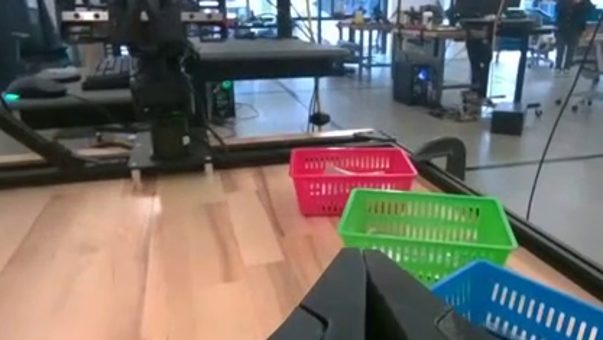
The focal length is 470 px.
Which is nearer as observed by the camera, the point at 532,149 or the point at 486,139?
the point at 532,149

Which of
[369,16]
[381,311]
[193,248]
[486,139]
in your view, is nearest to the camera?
[381,311]

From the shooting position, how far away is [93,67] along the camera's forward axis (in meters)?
1.160

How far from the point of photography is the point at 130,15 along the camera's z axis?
504 mm

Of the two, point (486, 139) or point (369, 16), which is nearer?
point (486, 139)

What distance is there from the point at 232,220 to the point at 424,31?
4273mm

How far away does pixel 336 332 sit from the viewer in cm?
6.5

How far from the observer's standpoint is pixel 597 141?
382.5 centimetres

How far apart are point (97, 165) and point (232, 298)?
397mm

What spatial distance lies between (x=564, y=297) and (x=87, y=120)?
0.971 meters

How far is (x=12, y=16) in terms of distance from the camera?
488.7cm

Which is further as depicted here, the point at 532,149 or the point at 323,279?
the point at 532,149

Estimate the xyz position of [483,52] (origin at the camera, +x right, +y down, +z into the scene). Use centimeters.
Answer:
(171.1, -109.8, 435.7)

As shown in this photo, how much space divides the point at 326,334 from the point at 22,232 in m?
0.584

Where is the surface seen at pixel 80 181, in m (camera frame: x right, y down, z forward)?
(-0.324, 0.017, 0.706)

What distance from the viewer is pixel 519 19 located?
406.4cm

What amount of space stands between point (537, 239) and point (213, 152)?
0.487m

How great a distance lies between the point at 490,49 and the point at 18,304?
4453 millimetres

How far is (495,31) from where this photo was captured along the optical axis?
13.375ft

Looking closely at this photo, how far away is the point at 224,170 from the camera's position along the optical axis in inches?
29.35

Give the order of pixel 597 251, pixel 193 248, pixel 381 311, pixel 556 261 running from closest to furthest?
pixel 381 311
pixel 556 261
pixel 193 248
pixel 597 251

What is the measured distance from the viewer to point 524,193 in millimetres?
2788

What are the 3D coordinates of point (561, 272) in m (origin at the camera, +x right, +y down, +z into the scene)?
(0.252, 0.099, 0.438)
